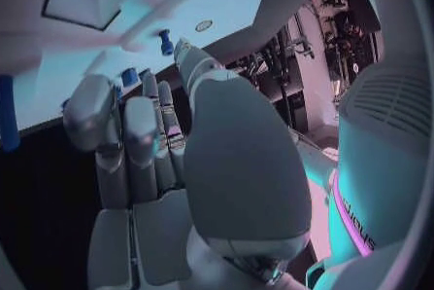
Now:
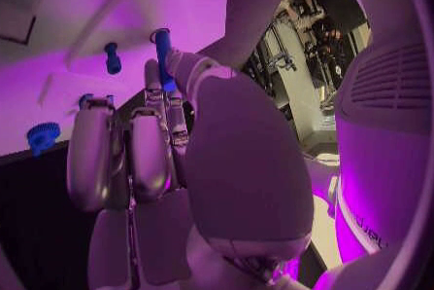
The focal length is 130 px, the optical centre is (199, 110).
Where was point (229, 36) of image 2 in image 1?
[255, 26]
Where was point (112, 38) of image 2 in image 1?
[166, 26]
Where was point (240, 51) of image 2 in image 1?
[262, 36]
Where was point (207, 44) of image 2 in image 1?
[236, 30]
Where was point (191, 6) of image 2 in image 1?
[233, 4]
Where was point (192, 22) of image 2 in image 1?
[230, 15]
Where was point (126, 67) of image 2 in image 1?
hidden
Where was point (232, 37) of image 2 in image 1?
[258, 25]
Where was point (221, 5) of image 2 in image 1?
[256, 3]
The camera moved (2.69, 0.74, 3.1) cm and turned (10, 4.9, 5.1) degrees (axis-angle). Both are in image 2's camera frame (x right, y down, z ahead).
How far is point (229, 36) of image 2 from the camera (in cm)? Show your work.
In image 1: (255, 26)
Lens distortion: too large to triangulate
Depth ~ 23.4 cm
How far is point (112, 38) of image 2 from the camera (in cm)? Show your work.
In image 1: (166, 26)
Lens distortion: too large to triangulate
Depth ~ 8.9 cm
